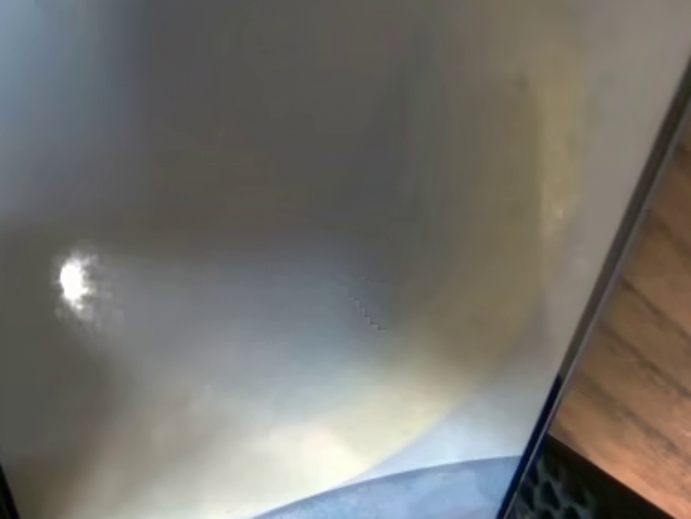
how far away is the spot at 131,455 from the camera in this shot From the viewpoint of this photo, the spot at 131,455 is 0.073 m away.
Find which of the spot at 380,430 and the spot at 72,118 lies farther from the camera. For the spot at 380,430 versus the spot at 72,118, the deeper object is the spot at 380,430.
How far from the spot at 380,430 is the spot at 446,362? The spot at 446,362 and the spot at 380,430 are 0.012 m apart.
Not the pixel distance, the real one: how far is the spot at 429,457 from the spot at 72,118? The spot at 429,457 and the spot at 72,118 sit about 0.060 m from each other.
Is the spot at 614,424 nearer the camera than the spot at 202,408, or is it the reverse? Looking at the spot at 614,424 and the spot at 202,408, the camera sits closer to the spot at 202,408.
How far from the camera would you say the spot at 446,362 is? In this image, the depth of the spot at 446,362 is roughly 0.073 m.
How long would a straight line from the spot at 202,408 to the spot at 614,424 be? The estimated distance from the spot at 614,424 to the spot at 202,408 is 0.066 m.
